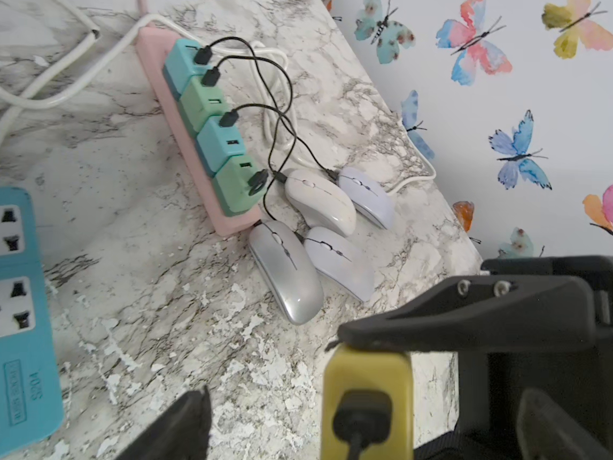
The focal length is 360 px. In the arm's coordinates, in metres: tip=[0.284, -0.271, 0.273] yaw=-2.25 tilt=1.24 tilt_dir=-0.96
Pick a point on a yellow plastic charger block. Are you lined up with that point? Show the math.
Yellow plastic charger block: pixel (365, 444)
Where the gripper would land if lowered straight down: (357, 403)
Error right in the image ≈ 0.003 m
Error up in the image ≈ -0.009 m
Image right, in the arm's axes = (cos(yaw), sin(yaw)) = (cos(-2.25), sin(-2.25)) = (-0.628, -0.778)
Image up, in the arm's axes = (-sin(yaw), cos(yaw)) = (0.778, -0.628)
Move = error right × image right + error up × image up = 0.003 × (-0.628, -0.778) + (-0.009) × (0.778, -0.628) = (-0.009, 0.003) m
Goal = tip + move = (0.284, -0.271) + (-0.009, 0.003) = (0.275, -0.268) m
Distance to move = √((-0.009)² + 0.003²) = 0.009 m
Lined up (within 0.02 m)? 0.009 < 0.02, so yes
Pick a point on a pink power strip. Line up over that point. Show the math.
Pink power strip: pixel (230, 222)
Where the gripper would land if lowered straight down: (357, 403)
Error right in the image ≈ 0.022 m, after correcting for the viewing angle (in raw pixels, the point is left of the landing spot)
Error up in the image ≈ 0.185 m
Image right, in the arm's axes = (cos(yaw), sin(yaw)) = (cos(-2.25), sin(-2.25)) = (-0.628, -0.778)
Image up, in the arm's axes = (-sin(yaw), cos(yaw)) = (0.778, -0.628)
Move = error right × image right + error up × image up = 0.022 × (-0.628, -0.778) + 0.185 × (0.778, -0.628) = (0.130, -0.133) m
Goal = tip + move = (0.284, -0.271) + (0.130, -0.133) = (0.414, -0.404) m
Distance to move = √(0.130² + (-0.133)²) = 0.186 m
Lined up before the move (within 0.02 m)? 0.186 ≥ 0.02, so no
